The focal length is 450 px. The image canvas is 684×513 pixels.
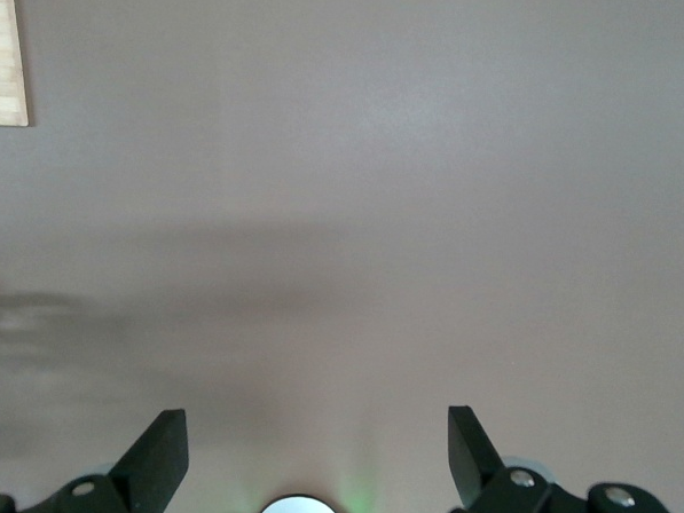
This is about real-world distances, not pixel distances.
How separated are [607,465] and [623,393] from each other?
13.1 centimetres

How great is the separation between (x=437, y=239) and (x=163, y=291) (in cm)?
40.7

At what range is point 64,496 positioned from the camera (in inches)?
4.04

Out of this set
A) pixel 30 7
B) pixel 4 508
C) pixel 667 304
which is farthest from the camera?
pixel 667 304

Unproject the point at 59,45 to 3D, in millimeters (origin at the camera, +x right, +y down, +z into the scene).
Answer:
(-372, -278, 580)

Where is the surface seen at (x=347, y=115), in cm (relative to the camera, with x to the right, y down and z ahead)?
(0.8, -19.2, 60.0)

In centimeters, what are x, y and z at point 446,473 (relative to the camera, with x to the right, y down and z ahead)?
(17.1, 35.6, 72.3)

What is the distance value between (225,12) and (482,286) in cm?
51.8

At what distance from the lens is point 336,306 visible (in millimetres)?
660

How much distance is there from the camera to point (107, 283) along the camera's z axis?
0.651 m

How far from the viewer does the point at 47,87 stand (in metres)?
0.591

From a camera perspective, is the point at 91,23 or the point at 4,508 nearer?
the point at 4,508

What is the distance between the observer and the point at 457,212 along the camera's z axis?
63.0 centimetres

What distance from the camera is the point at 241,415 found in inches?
27.51

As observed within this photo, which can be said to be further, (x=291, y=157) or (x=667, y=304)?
(x=667, y=304)

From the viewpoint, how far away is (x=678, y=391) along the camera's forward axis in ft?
2.269

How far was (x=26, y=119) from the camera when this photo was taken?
23.53 inches

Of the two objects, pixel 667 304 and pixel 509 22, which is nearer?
pixel 509 22

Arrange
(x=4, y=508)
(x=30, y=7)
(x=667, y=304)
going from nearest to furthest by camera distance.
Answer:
(x=4, y=508), (x=30, y=7), (x=667, y=304)

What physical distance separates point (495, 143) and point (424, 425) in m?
0.444

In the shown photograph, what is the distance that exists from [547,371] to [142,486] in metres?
0.688

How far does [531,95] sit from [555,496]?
602mm

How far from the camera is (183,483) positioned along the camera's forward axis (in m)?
0.725
